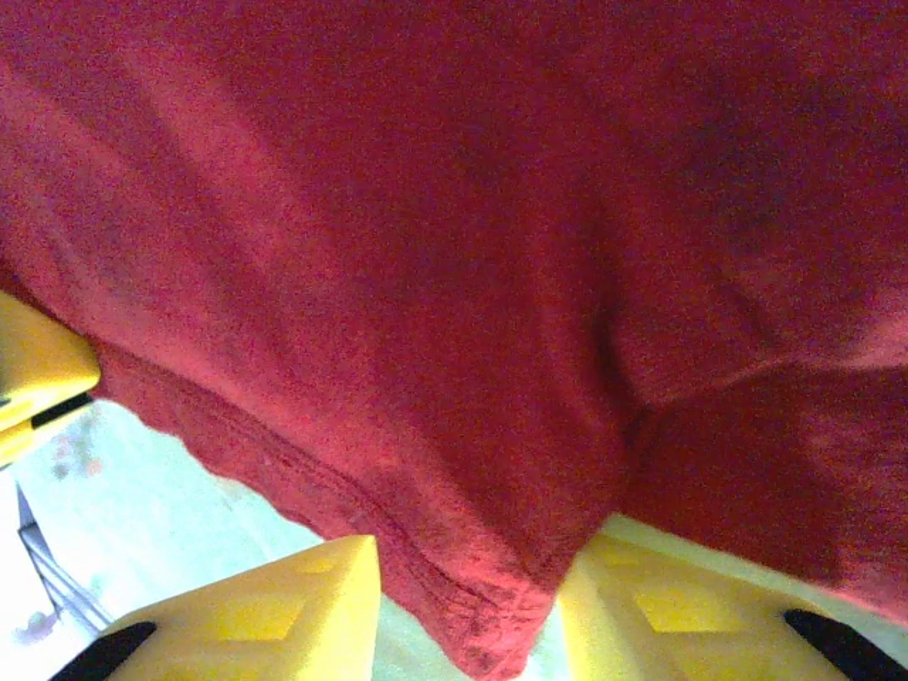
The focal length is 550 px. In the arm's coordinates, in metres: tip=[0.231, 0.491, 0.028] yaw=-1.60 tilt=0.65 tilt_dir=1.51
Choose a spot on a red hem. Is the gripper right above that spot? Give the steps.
Red hem: at (490, 624)
Spot straight below the gripper: (482, 543)
Gap right in the image ≈ 0.002 m
Gap up in the image ≈ -0.019 m
Image right, in the arm's axes = (cos(yaw), sin(yaw)) = (cos(-1.60), sin(-1.60)) = (-0.029, -1.000)
Image up, in the arm's axes = (-sin(yaw), cos(yaw)) = (1.000, -0.029)
Move = gap right · image right + gap up · image up = 0.002 · (-0.029, -1.000) + (-0.019) · (1.000, -0.029) = (-0.019, -0.001) m
Goal = tip + move = (0.231, 0.491) + (-0.019, -0.001) = (0.212, 0.490) m
Distance to move = √((-0.019)² + (-0.001)²) = 0.019 m
Lined up (within 0.02 m)? 0.019 < 0.02, so yes
